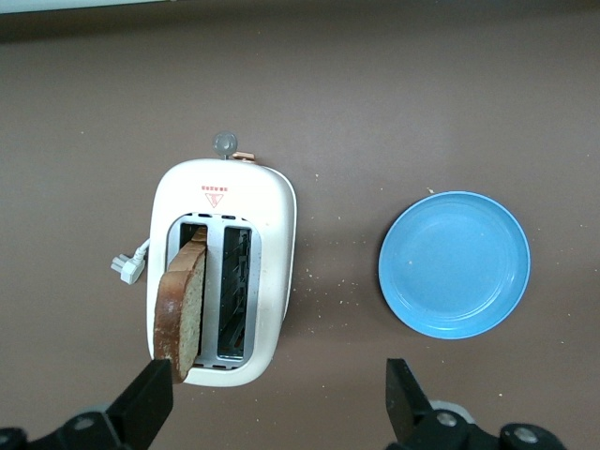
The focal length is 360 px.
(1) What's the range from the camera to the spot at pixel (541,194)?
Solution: 48.8 cm.
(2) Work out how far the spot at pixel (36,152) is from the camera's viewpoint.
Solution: 48.7 cm.
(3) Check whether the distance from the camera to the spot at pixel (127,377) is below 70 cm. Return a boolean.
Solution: True
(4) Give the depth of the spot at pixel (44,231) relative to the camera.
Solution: 49.8 cm.
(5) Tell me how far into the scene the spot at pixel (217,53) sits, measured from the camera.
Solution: 47.2 cm.
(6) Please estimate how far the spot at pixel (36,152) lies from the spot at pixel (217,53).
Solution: 27.9 cm.
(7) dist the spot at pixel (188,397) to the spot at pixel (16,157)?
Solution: 40.9 cm.
